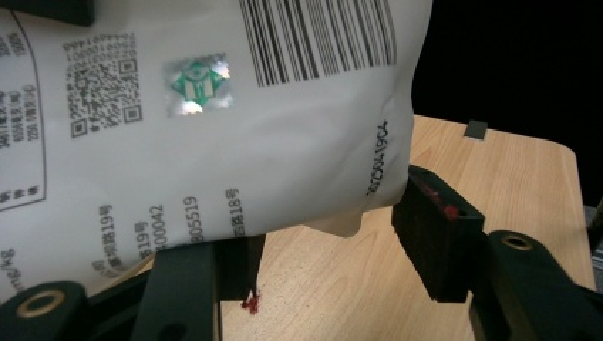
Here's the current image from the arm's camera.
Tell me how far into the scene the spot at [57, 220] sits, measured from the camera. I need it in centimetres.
Approximately 5.5 centimetres
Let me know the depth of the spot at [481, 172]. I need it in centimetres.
Approximately 28.9 centimetres
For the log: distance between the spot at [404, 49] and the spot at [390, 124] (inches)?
Approximately 0.6 inches
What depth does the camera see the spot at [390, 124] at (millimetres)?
Approximately 67 millimetres
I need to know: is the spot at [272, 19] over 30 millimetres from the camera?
Yep
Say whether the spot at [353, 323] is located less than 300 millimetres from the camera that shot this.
Yep
